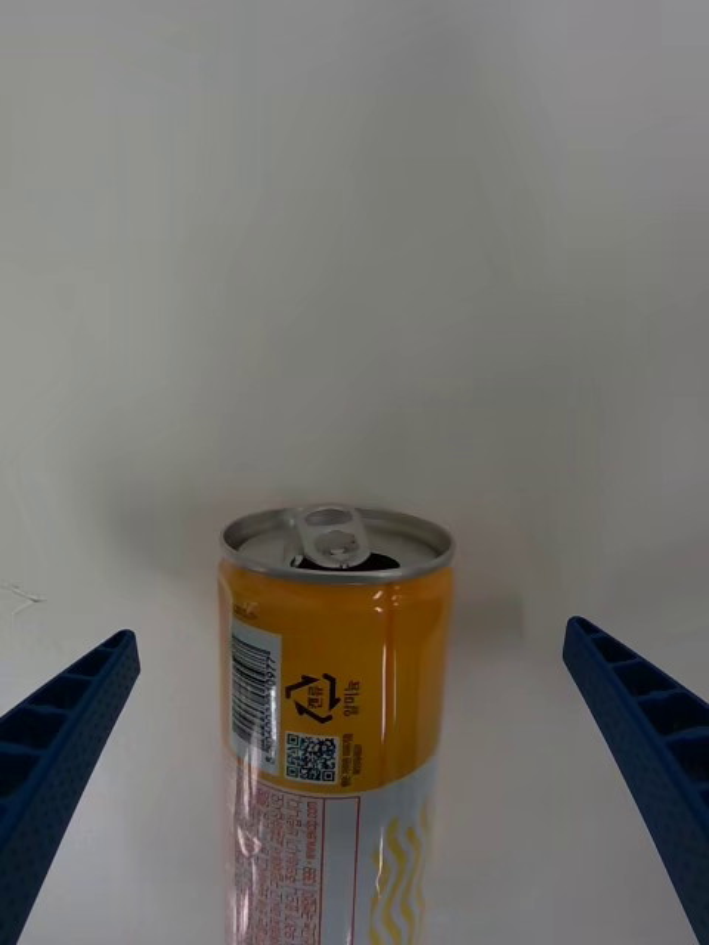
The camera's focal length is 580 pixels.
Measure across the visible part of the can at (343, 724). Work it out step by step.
Real size ≈ 4.6 cm
Edge pixels: (223, 724), (439, 724)
Apparent size = 439 - 223 = 216 px
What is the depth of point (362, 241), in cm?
14.4
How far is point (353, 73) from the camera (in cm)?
13.8
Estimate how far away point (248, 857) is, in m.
0.124
